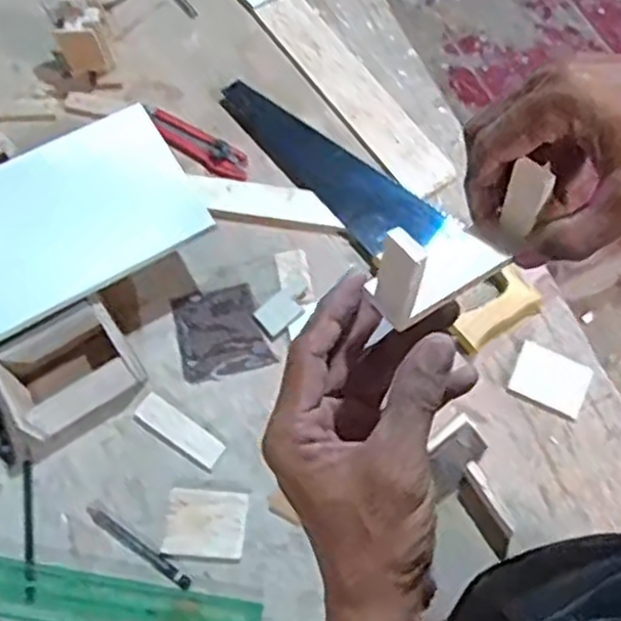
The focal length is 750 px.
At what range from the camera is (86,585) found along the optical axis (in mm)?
667

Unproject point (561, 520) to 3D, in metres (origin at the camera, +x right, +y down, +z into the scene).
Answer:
(0.230, 0.192, 0.691)

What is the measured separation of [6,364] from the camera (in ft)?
2.289

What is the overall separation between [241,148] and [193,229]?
0.520ft

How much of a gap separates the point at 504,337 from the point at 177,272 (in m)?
0.338

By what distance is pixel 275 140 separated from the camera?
83.1 centimetres

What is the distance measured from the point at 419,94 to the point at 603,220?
1.899 feet

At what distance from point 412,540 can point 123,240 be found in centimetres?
49.9

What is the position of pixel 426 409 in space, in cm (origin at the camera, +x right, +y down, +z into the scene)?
(5.0, 4.3, 32.4)

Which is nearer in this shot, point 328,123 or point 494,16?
point 328,123

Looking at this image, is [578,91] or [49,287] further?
[49,287]

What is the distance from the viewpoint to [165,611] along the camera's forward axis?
0.658 m

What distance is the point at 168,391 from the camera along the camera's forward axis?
0.730 m

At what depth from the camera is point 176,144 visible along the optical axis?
823 mm

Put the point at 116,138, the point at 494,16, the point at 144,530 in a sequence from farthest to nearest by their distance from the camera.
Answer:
the point at 494,16 > the point at 116,138 > the point at 144,530

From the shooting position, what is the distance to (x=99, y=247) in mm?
731

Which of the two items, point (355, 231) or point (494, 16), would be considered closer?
point (355, 231)

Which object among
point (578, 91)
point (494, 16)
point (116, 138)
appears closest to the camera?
point (578, 91)

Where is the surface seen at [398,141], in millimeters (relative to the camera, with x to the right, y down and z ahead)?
(100, -191, 836)

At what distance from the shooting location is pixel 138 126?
757 millimetres

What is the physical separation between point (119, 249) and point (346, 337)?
434 millimetres

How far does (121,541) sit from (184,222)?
0.962 feet

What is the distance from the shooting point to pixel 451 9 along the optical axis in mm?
1679
